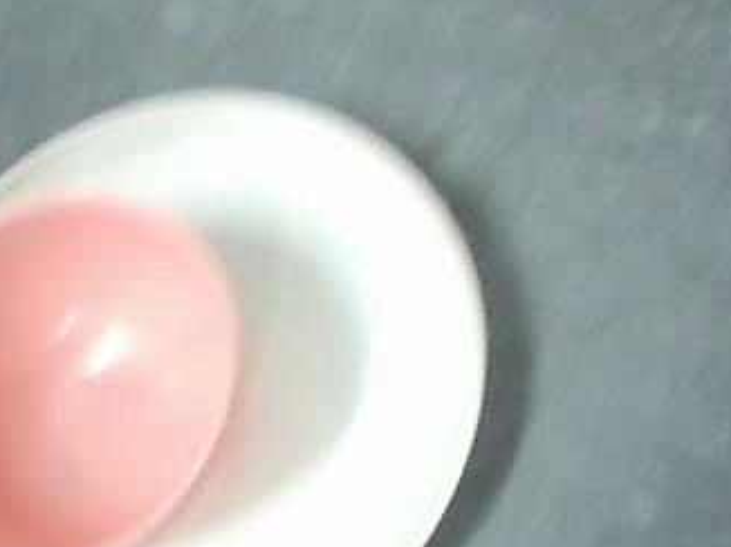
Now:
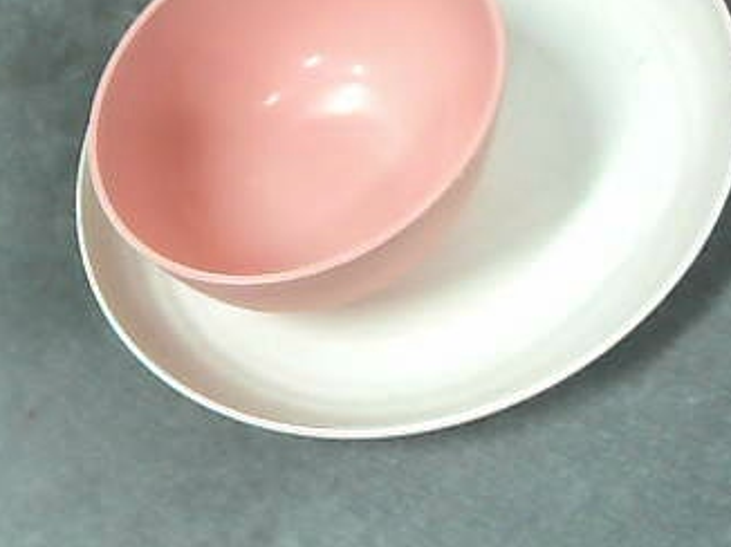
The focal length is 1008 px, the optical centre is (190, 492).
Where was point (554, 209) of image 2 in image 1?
[319, 426]
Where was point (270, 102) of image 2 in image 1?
[41, 352]
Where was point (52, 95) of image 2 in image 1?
out of view
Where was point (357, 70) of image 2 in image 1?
[117, 314]
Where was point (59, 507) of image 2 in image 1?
out of view
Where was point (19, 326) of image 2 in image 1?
out of view
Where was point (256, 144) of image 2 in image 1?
[36, 393]
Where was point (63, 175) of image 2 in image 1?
out of view
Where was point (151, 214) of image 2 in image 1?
out of view
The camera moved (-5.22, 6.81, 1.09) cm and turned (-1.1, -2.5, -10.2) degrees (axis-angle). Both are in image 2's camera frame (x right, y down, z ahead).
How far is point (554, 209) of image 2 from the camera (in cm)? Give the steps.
Same point in image 1: (319, 426)
Lens distortion: small
Without the rotation = (319, 426) rotated by (1.1, 2.5, 10.2) degrees = (375, 434)
Disparity in y = 434 − 209 = 225 px
Pixels from centre = 434 − 492 = -58 px
Depth = (focal length × move down − pixels from centre × move ahead) ÷ disparity = (1008 × 6.81 − (-58) × 1.09) ÷ 225 = (6864.48 − (-63.22)) ÷ 225 = 6927.7 ÷ 225 = 30.8 cm
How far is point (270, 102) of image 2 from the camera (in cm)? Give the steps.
Same point in image 1: (41, 352)
Lens distortion: small
Without the rotation = (41, 352) rotated by (1.1, 2.5, 10.2) degrees = (114, 313)
Disparity in y = 313 − 102 = 211 px
Pixels from centre = 313 − 492 = -179 px
Depth = (focal length × move down − pixels from centre × move ahead) ÷ disparity = (1008 × 6.81 − (-179) × 1.09) ÷ 211 = (6864.48 − (-195.11)) ÷ 211 = 7059.59 ÷ 211 = 33.5 cm
